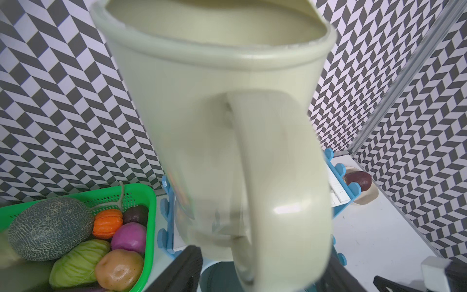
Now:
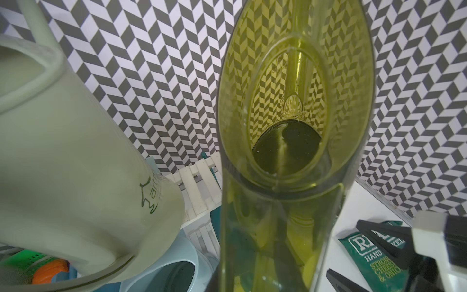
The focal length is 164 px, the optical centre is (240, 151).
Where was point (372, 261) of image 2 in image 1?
out of view
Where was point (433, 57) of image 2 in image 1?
out of view
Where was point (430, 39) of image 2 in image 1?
out of view
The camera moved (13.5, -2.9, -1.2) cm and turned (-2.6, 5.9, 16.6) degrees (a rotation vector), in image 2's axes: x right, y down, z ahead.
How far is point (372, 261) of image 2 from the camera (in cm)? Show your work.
Match in image 1: out of view, so can't triangulate
Depth by eye ≈ 40.8 cm
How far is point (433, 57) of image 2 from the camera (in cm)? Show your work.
Match in image 1: out of view, so can't triangulate
Depth by eye ≈ 38.8 cm
